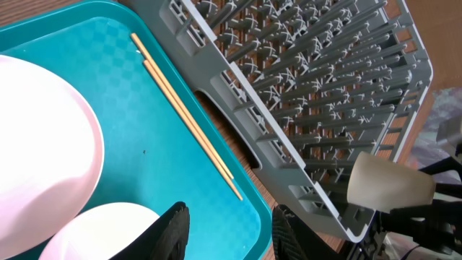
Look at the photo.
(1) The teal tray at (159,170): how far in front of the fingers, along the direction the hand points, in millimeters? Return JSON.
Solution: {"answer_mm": 176}
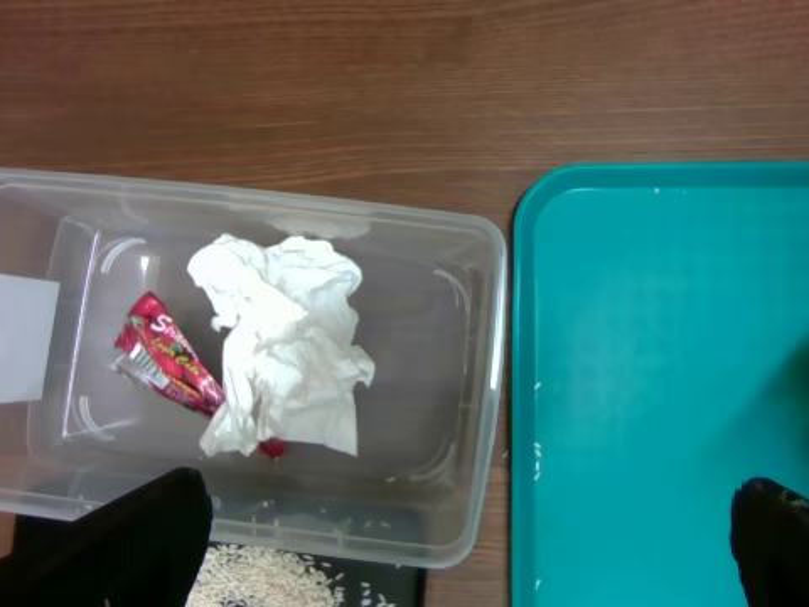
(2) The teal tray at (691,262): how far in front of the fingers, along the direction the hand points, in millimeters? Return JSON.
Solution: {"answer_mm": 291}
